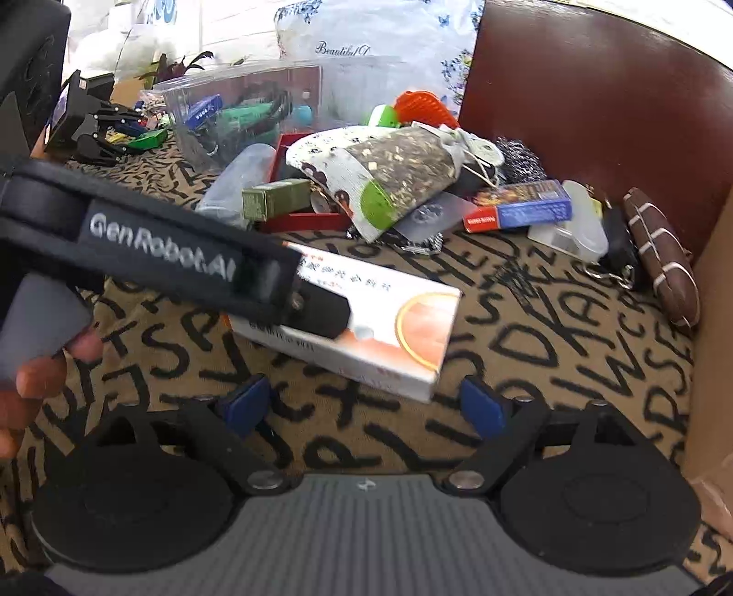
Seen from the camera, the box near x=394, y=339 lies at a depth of 6.1 inches.
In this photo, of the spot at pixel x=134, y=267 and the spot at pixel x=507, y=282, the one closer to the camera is the spot at pixel x=134, y=267.
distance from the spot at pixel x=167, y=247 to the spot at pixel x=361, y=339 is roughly 4.0 inches
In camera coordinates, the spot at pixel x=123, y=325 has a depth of 6.7 inches.
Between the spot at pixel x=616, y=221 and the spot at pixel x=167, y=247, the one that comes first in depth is the spot at pixel x=167, y=247.
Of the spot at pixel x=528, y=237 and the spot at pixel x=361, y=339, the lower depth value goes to the spot at pixel x=361, y=339.
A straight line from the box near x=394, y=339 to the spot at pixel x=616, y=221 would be 9.1 inches long.
